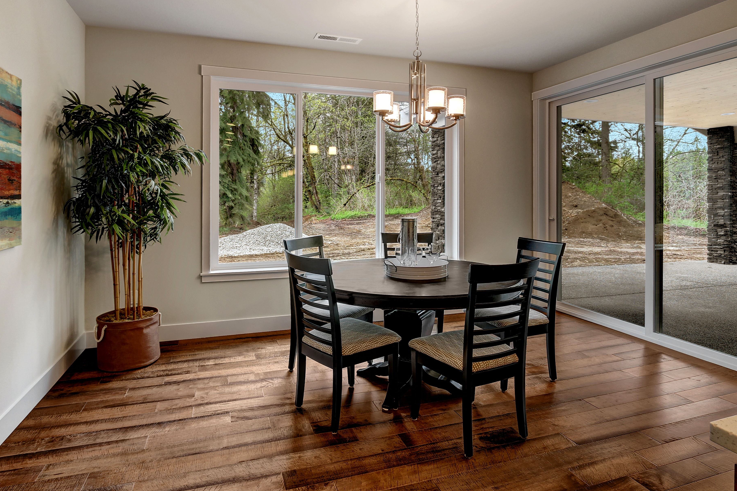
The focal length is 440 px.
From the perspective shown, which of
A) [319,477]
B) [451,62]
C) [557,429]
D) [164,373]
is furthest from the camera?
[451,62]

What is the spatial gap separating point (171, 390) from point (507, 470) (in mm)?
2084

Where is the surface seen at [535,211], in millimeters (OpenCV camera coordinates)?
(1907, -393, 4977)

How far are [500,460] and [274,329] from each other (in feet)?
8.49

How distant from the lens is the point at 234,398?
2718mm

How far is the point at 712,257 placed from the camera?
3.35 metres

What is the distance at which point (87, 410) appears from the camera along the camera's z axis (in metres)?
2.54

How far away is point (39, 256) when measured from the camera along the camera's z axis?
268 cm

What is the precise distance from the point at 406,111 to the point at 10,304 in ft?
11.9

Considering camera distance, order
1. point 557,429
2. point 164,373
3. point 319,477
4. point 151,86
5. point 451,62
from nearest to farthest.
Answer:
point 319,477
point 557,429
point 164,373
point 151,86
point 451,62

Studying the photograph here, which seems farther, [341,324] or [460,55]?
[460,55]

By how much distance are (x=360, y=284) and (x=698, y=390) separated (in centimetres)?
228

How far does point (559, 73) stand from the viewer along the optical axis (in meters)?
4.61

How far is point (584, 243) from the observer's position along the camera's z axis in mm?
4516

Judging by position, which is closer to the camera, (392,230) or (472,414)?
(472,414)

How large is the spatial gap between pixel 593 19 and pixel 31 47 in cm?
392

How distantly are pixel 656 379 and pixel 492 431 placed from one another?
1.48m

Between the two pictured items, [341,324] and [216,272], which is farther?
[216,272]

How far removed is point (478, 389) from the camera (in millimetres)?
2859

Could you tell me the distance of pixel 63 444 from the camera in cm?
217

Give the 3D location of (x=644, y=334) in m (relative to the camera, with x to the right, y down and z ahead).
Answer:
(2.44, 0.78, 3.86)

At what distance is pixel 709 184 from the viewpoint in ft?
10.9

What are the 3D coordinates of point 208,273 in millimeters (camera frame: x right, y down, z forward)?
(-1433, 252, 3909)
